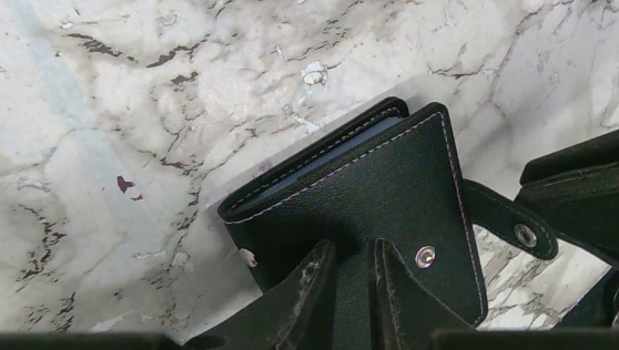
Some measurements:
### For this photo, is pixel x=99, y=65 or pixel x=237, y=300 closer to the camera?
Pixel x=99, y=65

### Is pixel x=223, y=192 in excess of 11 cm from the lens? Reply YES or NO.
YES

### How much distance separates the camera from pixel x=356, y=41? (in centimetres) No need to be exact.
Approximately 15 cm

